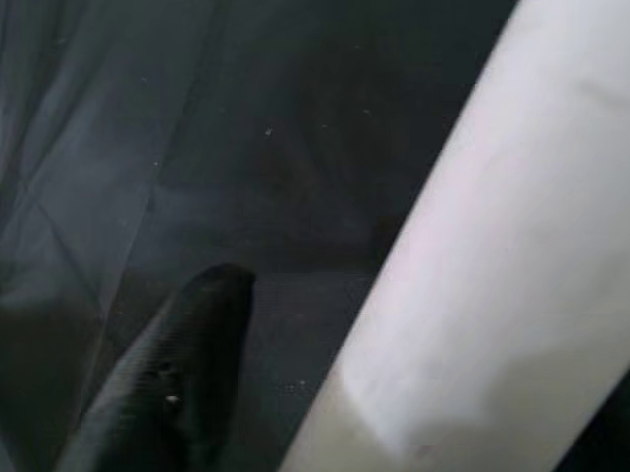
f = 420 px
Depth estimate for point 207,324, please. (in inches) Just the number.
2.9
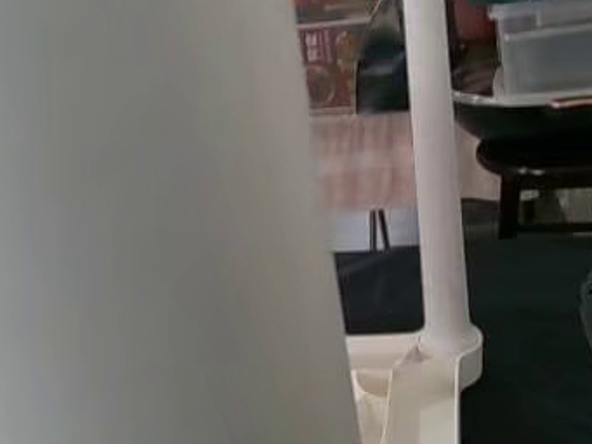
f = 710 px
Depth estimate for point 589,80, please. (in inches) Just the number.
39.2
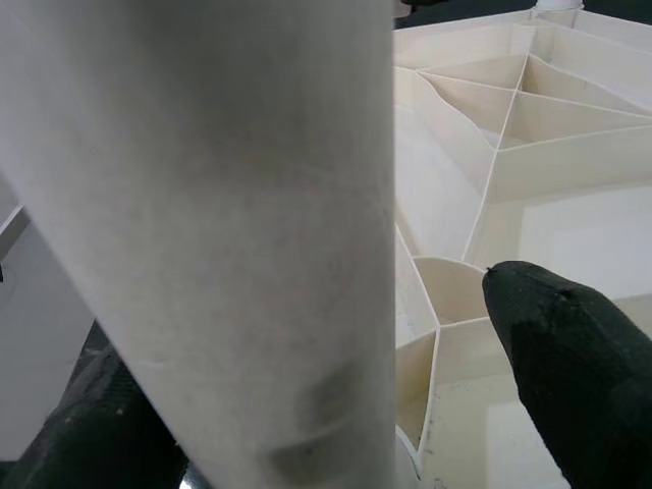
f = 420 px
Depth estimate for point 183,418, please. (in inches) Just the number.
2.4
